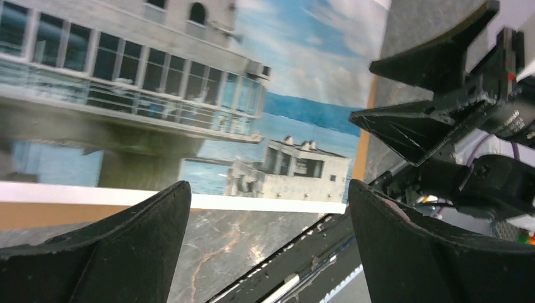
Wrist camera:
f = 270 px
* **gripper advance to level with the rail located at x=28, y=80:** 83 mm.
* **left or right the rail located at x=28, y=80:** Left.
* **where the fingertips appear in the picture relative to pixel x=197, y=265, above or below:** Above.
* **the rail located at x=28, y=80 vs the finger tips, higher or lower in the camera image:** Higher.
